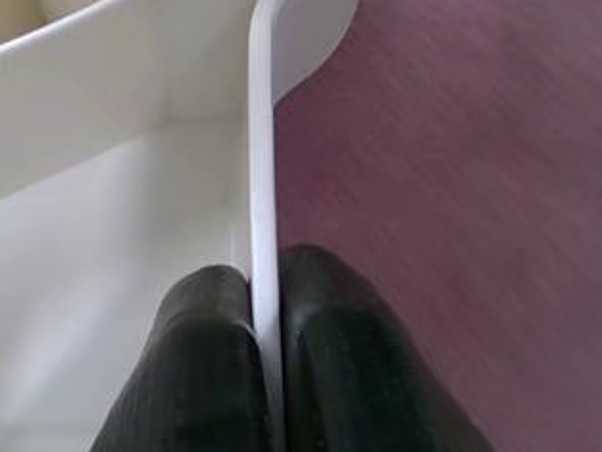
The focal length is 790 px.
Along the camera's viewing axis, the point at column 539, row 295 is 6 in out.
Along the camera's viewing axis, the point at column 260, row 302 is 3 in out.
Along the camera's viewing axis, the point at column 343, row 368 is 3 in out.
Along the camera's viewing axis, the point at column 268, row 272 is 3 in out.
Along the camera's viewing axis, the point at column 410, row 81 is 7 in out.
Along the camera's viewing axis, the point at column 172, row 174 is 6 in out.
